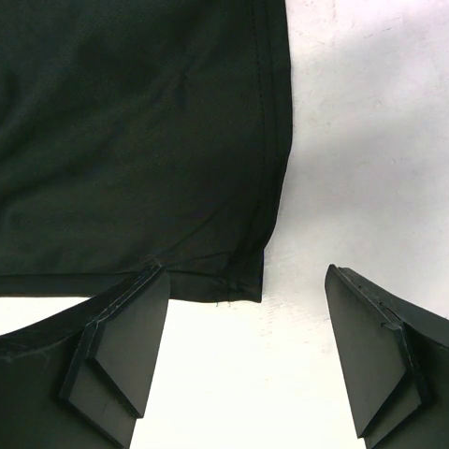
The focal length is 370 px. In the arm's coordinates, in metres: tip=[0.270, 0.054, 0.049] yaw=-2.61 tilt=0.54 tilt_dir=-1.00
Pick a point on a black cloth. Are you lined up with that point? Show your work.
Black cloth: pixel (122, 128)
Where the gripper would land: (244, 229)
Offset right in the picture ≈ -0.061 m
Offset up in the picture ≈ 0.051 m
Picture right, in the arm's axes = (cos(yaw), sin(yaw)) = (cos(-2.61), sin(-2.61)) = (-0.862, -0.507)
Picture up, in the arm's axes = (-sin(yaw), cos(yaw)) = (0.507, -0.862)
Move = offset right × picture right + offset up × picture up = -0.061 × (-0.862, -0.507) + 0.051 × (0.507, -0.862) = (0.078, -0.013) m
Target = tip + move = (0.270, 0.054) + (0.078, -0.013) = (0.348, 0.041) m
Length of the move = √(0.078² + (-0.013)²) = 0.079 m
Lined up (within 0.02 m)? 0.079 ≥ 0.02, so no
